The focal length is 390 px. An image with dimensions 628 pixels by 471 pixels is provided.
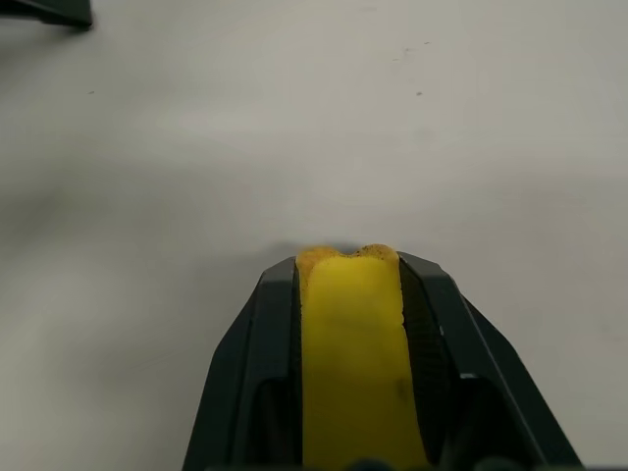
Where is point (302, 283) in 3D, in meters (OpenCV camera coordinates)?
(-0.002, 0.012, 0.096)

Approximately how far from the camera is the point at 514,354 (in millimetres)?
65

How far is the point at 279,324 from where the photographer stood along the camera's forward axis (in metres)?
0.068

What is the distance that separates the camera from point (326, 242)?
0.378 ft

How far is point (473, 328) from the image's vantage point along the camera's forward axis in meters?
0.067

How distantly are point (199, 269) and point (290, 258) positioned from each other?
27mm

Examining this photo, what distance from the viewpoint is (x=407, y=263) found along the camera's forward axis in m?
0.091

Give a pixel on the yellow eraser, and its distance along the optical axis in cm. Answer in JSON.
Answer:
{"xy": [353, 364], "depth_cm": 8.9}

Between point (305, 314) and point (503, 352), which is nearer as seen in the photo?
point (503, 352)

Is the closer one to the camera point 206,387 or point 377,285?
point 206,387

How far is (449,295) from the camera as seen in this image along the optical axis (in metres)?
0.074

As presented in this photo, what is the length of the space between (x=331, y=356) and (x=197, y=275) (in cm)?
4.4

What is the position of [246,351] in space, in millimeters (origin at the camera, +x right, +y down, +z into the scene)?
(-11, 20, 66)

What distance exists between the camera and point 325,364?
0.285 feet

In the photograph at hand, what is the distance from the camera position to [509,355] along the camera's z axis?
0.065 m

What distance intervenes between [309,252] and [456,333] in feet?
0.153

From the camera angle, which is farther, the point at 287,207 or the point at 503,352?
the point at 287,207
